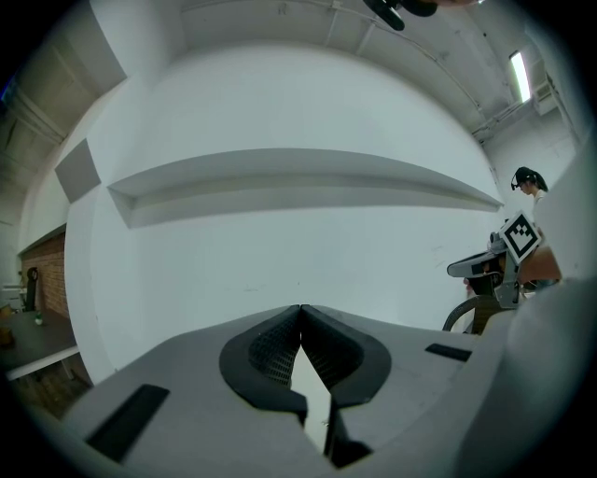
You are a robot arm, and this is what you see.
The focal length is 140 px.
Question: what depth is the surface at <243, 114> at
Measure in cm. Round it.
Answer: It's roughly 42 cm from the lens.

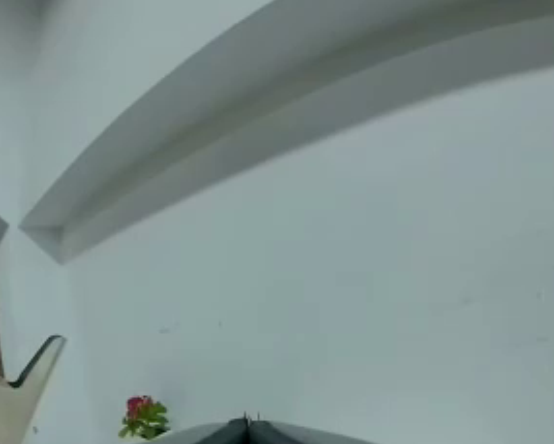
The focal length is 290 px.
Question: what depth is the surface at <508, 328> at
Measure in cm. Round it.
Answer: It's roughly 35 cm from the lens.

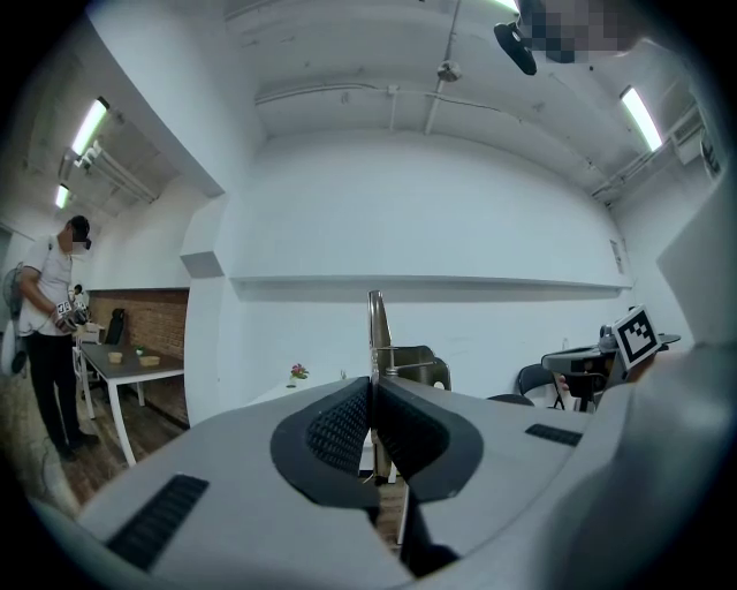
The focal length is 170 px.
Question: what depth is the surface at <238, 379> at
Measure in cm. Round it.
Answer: It's roughly 114 cm from the lens.

